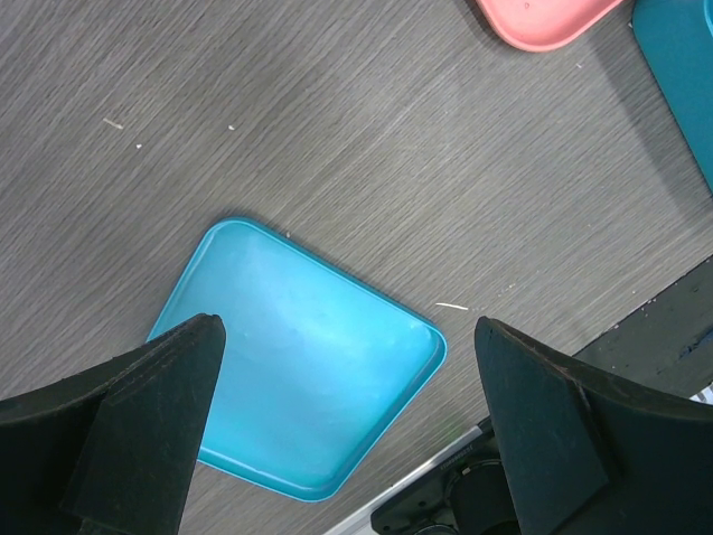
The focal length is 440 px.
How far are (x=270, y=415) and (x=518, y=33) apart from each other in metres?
0.303

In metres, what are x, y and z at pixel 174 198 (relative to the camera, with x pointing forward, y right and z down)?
(0.269, -0.112, -0.042)

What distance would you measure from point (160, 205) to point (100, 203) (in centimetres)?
3.6

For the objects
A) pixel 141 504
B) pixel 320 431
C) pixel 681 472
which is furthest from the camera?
pixel 320 431

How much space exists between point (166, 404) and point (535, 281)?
267mm

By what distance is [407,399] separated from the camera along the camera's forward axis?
32.7 cm

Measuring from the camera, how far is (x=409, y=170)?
27.4 cm

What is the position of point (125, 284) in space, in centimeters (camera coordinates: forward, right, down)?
(28.7, -15.1, 1.1)

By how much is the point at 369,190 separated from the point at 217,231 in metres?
0.099

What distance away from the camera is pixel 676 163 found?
0.284 meters

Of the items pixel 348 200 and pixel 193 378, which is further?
pixel 348 200

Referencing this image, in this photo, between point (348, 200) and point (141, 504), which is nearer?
point (141, 504)

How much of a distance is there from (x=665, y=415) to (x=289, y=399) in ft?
0.958

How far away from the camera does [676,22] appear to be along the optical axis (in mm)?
222

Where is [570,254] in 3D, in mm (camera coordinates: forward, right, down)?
(303, 148, -9)

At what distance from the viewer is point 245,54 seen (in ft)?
0.798

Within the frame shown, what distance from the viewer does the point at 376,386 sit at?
33.0 cm

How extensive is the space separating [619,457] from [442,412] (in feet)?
0.950

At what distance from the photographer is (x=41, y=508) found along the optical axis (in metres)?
0.065

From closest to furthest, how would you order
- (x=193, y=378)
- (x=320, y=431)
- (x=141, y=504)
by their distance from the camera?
(x=141, y=504), (x=193, y=378), (x=320, y=431)

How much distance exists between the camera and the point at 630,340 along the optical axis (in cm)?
33.1

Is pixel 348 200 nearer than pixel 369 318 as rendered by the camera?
Yes

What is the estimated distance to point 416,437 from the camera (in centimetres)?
35.2
